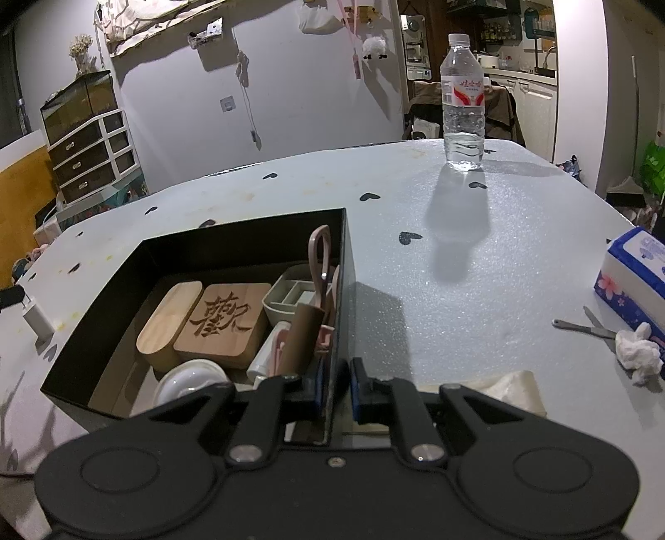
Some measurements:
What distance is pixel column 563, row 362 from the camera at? 16.6 cm.
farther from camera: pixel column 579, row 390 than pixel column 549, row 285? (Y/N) N.
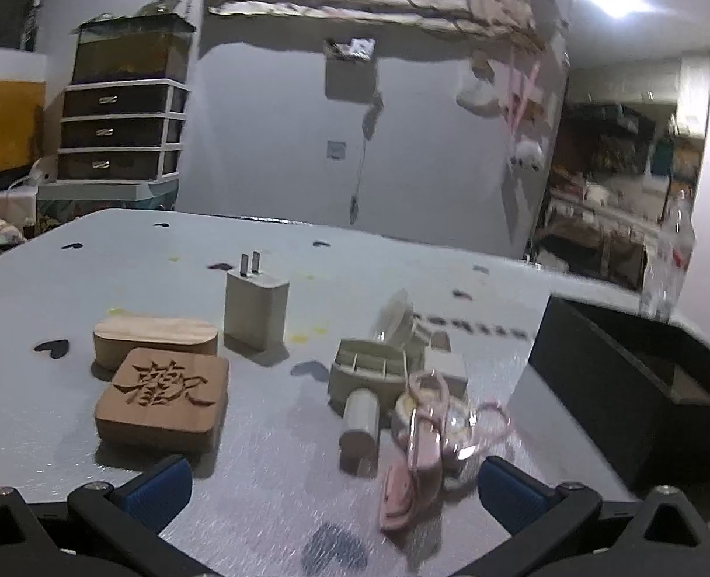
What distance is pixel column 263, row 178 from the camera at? 125.4 cm.
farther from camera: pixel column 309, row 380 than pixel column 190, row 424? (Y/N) Y.
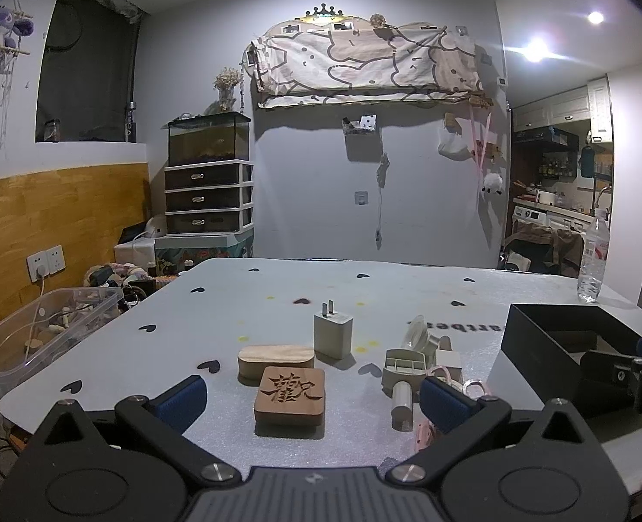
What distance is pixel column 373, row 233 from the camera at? 135.5 cm.
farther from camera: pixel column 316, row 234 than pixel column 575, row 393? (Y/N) Y.
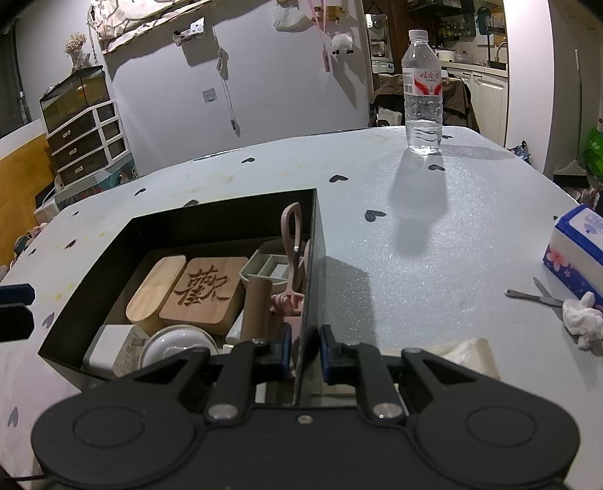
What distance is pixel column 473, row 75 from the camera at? 147.6 cm.
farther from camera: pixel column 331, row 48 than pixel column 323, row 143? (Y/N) Y.
